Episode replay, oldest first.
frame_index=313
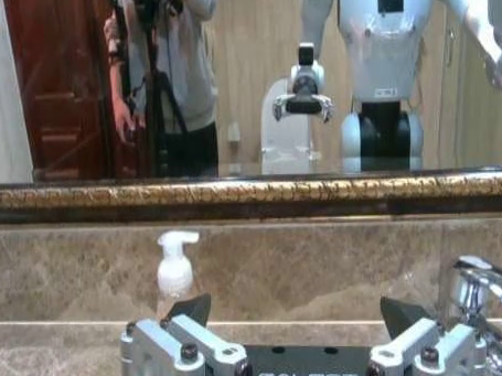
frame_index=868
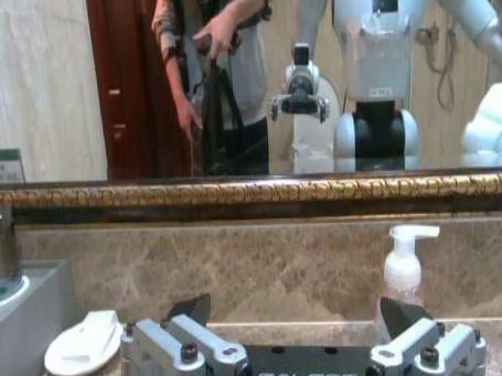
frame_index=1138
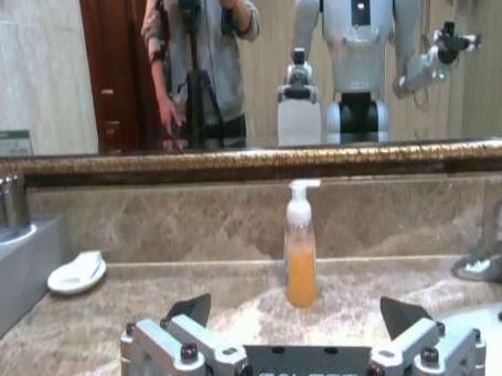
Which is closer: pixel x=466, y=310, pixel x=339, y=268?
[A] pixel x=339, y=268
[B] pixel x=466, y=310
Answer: [B] pixel x=466, y=310
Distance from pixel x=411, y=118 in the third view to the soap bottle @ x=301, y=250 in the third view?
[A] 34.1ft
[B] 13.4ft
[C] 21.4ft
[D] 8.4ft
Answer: [D] 8.4ft
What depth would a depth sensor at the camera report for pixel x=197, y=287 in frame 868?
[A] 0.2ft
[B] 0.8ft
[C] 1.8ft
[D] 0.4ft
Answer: [C] 1.8ft
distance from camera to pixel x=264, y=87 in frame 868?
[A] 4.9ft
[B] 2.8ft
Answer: [A] 4.9ft
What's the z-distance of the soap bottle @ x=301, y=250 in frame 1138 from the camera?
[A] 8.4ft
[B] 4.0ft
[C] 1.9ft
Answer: [C] 1.9ft
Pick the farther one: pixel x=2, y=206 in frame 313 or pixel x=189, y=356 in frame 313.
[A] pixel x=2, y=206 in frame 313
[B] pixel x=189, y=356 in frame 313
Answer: [A] pixel x=2, y=206 in frame 313
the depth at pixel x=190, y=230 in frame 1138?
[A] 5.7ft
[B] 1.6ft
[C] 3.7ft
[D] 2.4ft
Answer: [D] 2.4ft
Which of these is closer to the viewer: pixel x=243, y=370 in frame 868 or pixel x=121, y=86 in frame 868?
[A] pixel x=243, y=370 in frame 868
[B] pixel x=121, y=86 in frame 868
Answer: [A] pixel x=243, y=370 in frame 868
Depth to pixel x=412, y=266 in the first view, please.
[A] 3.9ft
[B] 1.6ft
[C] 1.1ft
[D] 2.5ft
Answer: [B] 1.6ft
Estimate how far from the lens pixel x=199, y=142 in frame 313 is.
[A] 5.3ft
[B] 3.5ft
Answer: [A] 5.3ft
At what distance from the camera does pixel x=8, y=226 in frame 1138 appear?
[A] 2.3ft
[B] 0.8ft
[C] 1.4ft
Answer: [A] 2.3ft
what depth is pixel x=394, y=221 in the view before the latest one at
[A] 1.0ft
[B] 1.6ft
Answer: [B] 1.6ft
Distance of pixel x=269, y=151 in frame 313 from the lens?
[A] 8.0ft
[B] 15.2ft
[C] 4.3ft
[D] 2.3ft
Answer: [A] 8.0ft
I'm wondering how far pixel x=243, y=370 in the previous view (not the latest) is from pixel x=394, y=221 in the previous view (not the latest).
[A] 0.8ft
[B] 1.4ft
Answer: [B] 1.4ft
